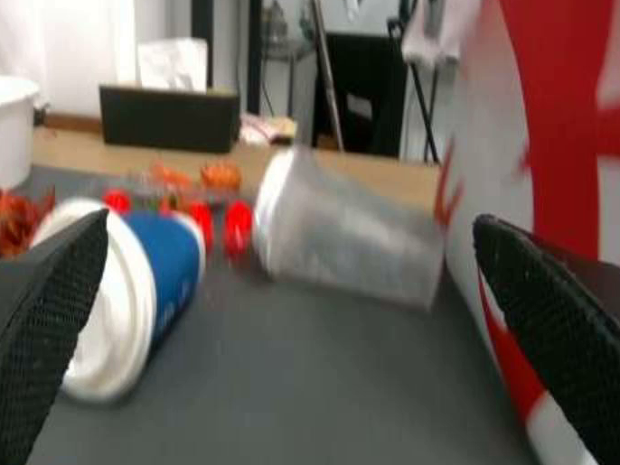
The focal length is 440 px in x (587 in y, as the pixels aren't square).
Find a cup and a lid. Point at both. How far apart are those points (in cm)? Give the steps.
Cup: at (324, 231), depth ~ 36.7 cm
Lid: at (110, 355), depth ~ 24.8 cm
Difference in the image plane ~ 14.9 cm
Depth difference = 36.7 - 24.8 = 11.9 cm
Straight-line distance = sqrt(difference in the image plane**2 + depth difference**2) = sqrt(14.9**2 + 11.9**2) = 19.1 cm
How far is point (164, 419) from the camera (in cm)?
26.0
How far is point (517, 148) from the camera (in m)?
0.27
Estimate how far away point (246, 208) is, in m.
0.46
